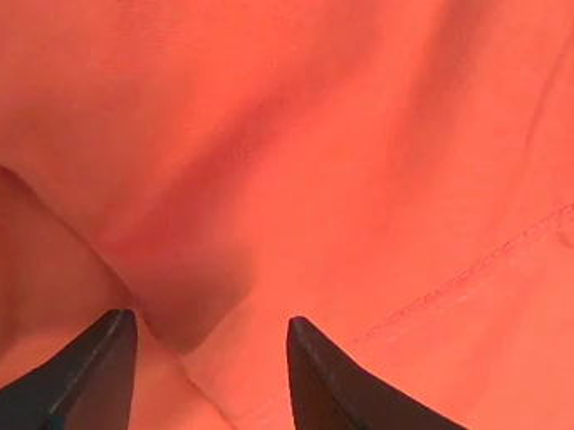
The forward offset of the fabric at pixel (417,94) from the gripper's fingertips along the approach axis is 47 mm.
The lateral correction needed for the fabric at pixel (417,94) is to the right.
